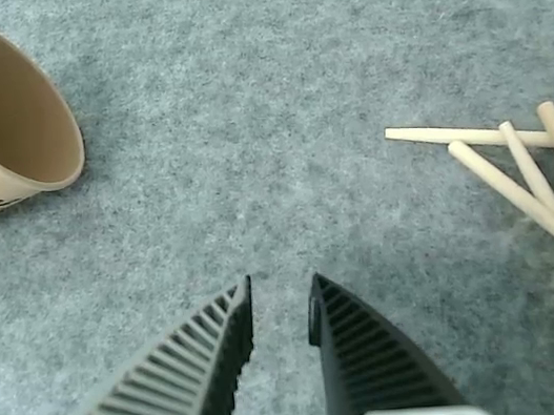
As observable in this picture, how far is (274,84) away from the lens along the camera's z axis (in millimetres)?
199

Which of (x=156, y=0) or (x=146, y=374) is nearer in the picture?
(x=146, y=374)

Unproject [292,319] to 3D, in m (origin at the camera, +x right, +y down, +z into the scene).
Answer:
(0.006, 0.040, 0.169)

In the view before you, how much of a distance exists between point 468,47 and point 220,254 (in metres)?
0.125

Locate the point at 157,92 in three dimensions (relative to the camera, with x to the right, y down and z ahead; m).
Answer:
(-0.053, -0.050, 0.212)

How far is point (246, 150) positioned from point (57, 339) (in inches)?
4.15

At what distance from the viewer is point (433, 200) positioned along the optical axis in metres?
0.168

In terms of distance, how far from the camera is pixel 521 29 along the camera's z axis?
181mm

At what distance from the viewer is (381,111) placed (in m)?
0.184

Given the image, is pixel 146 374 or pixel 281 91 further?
pixel 281 91

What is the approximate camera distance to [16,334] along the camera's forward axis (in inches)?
7.73

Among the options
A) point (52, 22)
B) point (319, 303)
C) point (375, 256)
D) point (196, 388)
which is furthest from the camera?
point (52, 22)

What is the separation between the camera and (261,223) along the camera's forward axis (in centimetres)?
18.2

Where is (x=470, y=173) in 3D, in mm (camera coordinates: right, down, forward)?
(69, -12, 168)

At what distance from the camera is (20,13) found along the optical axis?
9.41 inches

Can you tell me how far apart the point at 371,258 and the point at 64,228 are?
128mm

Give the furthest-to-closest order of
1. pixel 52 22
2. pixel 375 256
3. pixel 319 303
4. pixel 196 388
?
pixel 52 22, pixel 375 256, pixel 319 303, pixel 196 388

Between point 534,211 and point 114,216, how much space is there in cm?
15.7

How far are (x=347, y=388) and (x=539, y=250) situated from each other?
0.099m

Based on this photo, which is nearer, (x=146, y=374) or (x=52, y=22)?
(x=146, y=374)

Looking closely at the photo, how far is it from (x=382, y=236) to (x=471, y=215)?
31 millimetres

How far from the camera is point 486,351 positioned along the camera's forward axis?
0.505 feet

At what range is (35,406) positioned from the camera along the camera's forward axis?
18.7 cm
